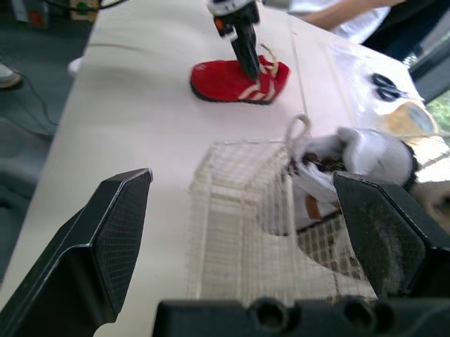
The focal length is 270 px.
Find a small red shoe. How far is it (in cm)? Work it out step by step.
Pixel: (218, 81)
Endpoints: (190, 76), (286, 81)
Apparent size = √((286 - 190)² + (81 - 76)²) = 96 px
Physical size ≈ 16.1 cm
Depth = focal length · physical size / apparent size = 270 · 16.1 / 96 = 45.3 cm
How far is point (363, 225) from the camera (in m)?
0.082
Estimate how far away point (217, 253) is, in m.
0.306
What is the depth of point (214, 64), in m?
0.415
